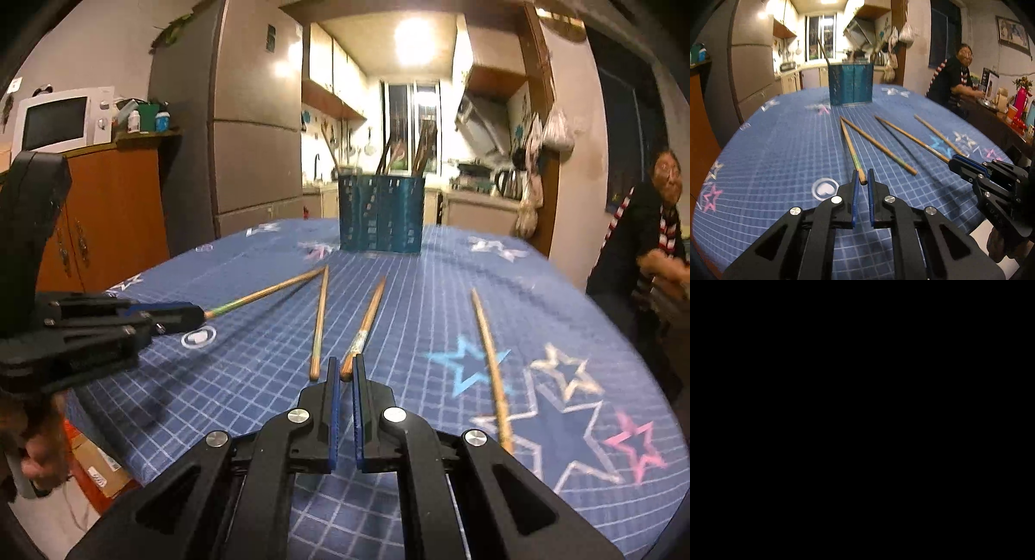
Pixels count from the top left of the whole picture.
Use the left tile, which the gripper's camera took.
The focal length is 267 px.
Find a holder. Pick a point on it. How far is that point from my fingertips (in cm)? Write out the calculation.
Where the fingertips would meet: at (346, 366), depth ≈ 12.9 cm
Holder: at (380, 213), depth ≈ 42.1 cm
Ahead = object depth - fingertip depth = 42.1 - 12.9 = 29.2 cm
Right of the fingertips ≈ 5.8 cm
Down from the fingertips ≈ -16.7 cm
Straight-line distance = √(ahead² + right² + down²) = √(29.2² + 5.8² + (-16.7)²) = 34.1 cm
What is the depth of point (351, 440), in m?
0.129
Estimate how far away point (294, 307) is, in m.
0.278
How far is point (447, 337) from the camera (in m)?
0.219
